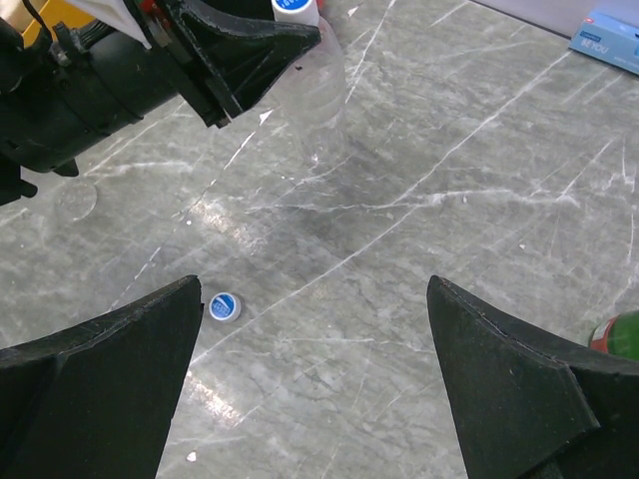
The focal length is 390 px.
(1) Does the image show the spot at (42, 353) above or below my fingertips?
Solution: below
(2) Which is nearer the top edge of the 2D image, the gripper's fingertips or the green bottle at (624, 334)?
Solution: the gripper's fingertips
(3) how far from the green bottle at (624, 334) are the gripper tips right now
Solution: around 31 cm
